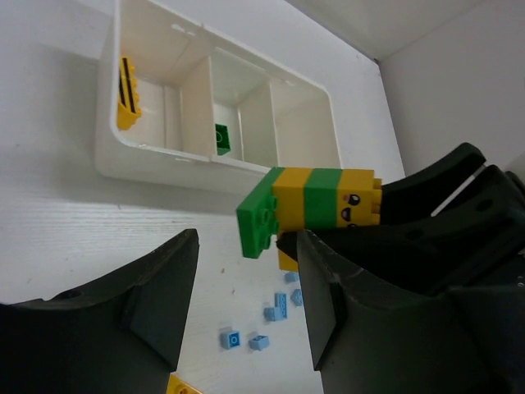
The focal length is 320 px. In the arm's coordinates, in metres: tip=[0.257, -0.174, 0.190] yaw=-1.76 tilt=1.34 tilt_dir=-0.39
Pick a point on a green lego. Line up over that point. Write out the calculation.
Green lego: pixel (256, 213)
Going straight down, the gripper lands at: (119, 281)
Error right in the picture ≈ 0.010 m
Error up in the picture ≈ 0.017 m
Picture right, in the arm's axes = (cos(yaw), sin(yaw)) = (cos(-1.76), sin(-1.76)) = (-0.188, -0.982)
Picture up, in the arm's axes = (-sin(yaw), cos(yaw)) = (0.982, -0.188)
Move = error right * picture right + error up * picture up = 0.010 * (-0.188, -0.982) + 0.017 * (0.982, -0.188) = (0.015, -0.013) m
Goal = tip + move = (0.257, -0.174) + (0.015, -0.013) = (0.272, -0.187) m
Distance to move = sqrt(0.015^2 + (-0.013)^2) = 0.01985 m
Lined up before moving (within 0.02 m)? 0.01985 < 0.02, so yes
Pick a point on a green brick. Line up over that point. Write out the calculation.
Green brick: pixel (321, 185)
Going straight down, the gripper lands at: (119, 281)
Error right in the picture ≈ 0.045 m
Error up in the picture ≈ 0.037 m
Picture right, in the arm's axes = (cos(yaw), sin(yaw)) = (cos(-1.76), sin(-1.76)) = (-0.188, -0.982)
Picture up, in the arm's axes = (-sin(yaw), cos(yaw)) = (0.982, -0.188)
Move = error right * picture right + error up * picture up = 0.045 * (-0.188, -0.982) + 0.037 * (0.982, -0.188) = (0.028, -0.051) m
Goal = tip + move = (0.257, -0.174) + (0.028, -0.051) = (0.285, -0.225) m
Distance to move = sqrt(0.028^2 + (-0.051)^2) = 0.058 m
Lined up before moving (within 0.02 m)? 0.058 >= 0.02, so no
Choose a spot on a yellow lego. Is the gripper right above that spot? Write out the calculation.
Yellow lego: pixel (128, 111)
Going straight down, the gripper lands at: (119, 281)
Error right in the picture ≈ -0.028 m (measured parallel to the ground, though from here the point appears right of the landing spot)
Error up in the picture ≈ 0.147 m
Picture right, in the arm's axes = (cos(yaw), sin(yaw)) = (cos(-1.76), sin(-1.76)) = (-0.188, -0.982)
Picture up, in the arm's axes = (-sin(yaw), cos(yaw)) = (0.982, -0.188)
Move = error right * picture right + error up * picture up = -0.028 * (-0.188, -0.982) + 0.147 * (0.982, -0.188) = (0.150, 0.000) m
Goal = tip + move = (0.257, -0.174) + (0.150, 0.000) = (0.407, -0.174) m
Distance to move = sqrt(0.150^2 + 0.000^2) = 0.150 m
Lined up (within 0.02 m)? 0.150 >= 0.02, so no
